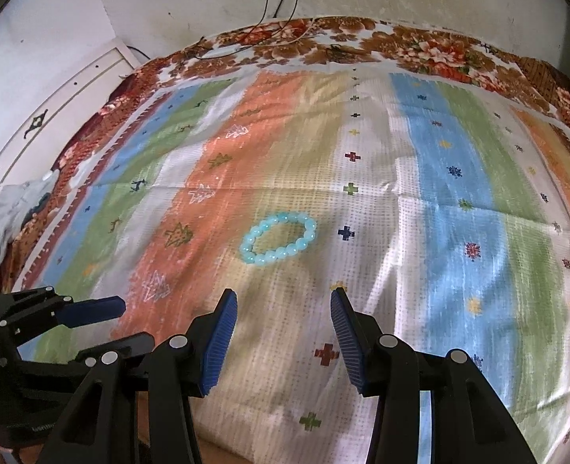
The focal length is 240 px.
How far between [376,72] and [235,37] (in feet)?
2.03

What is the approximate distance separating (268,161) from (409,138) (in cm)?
20.5

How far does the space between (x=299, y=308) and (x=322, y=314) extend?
0.02 metres

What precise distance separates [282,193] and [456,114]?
369 mm

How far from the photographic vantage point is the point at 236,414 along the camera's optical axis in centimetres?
15.6

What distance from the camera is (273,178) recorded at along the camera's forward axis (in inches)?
11.72

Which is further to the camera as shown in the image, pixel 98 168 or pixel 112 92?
pixel 112 92

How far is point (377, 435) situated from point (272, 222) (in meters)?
0.23

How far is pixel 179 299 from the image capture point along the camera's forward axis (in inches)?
9.02

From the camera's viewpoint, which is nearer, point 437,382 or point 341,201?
point 437,382

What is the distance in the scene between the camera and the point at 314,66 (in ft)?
1.66

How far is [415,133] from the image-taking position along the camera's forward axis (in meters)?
0.30

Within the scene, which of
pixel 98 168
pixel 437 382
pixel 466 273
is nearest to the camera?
pixel 437 382

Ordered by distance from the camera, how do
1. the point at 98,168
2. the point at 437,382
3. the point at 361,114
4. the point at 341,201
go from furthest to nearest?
the point at 98,168, the point at 361,114, the point at 341,201, the point at 437,382

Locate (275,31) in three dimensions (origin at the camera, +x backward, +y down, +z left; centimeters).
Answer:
(-66.5, -72.7, 3.6)

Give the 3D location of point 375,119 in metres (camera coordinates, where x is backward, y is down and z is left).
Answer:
(-0.336, -0.178, -0.142)

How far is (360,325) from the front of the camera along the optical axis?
3.44 inches

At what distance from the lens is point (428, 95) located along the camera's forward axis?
0.38 m

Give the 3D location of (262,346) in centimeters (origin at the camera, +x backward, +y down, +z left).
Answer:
(-19.0, 9.7, 1.9)

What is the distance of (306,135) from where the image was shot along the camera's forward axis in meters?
0.34

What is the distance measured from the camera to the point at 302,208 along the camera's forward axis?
26.4 centimetres

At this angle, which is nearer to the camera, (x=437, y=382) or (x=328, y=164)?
(x=437, y=382)

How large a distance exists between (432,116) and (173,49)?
1.12 meters
